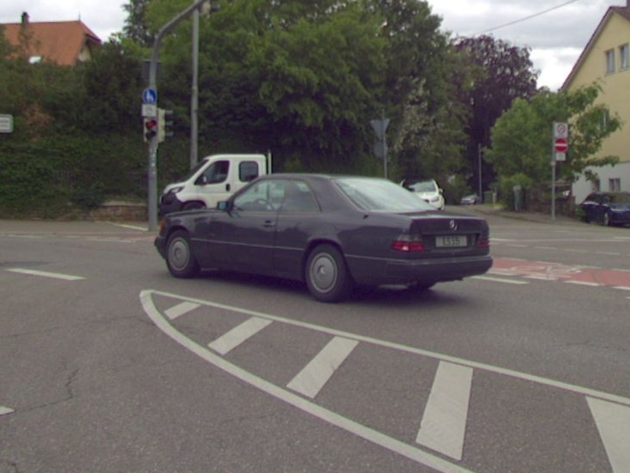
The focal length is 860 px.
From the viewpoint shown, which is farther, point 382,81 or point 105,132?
point 382,81

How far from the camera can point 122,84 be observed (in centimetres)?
2790

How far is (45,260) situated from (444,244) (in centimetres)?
799

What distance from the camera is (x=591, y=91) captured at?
35910mm

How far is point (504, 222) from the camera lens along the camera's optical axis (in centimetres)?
828

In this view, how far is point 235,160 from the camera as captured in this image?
86.1ft

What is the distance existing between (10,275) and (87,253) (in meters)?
3.70

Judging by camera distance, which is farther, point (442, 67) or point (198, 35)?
point (442, 67)

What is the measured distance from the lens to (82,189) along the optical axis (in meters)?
27.8

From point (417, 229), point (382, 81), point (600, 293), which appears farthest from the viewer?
point (382, 81)

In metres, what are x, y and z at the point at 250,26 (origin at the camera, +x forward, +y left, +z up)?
(30.08, 2.27, 7.28)

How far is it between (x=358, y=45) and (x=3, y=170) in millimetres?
12561

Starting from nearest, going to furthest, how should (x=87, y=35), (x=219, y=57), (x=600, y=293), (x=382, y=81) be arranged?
(x=600, y=293) < (x=219, y=57) < (x=382, y=81) < (x=87, y=35)

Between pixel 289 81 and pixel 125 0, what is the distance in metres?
26.7

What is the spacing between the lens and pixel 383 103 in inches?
1316

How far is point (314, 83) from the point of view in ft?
91.2

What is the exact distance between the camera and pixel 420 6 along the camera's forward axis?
1596 inches

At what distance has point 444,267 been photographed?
803 cm

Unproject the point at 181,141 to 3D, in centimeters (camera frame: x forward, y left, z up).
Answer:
(2883, 447, 313)

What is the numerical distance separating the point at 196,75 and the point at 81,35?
2098 inches

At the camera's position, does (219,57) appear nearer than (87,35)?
Yes

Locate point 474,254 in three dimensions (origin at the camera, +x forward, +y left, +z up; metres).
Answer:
(8.18, -1.53, -0.16)

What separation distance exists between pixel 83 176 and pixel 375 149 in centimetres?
1028
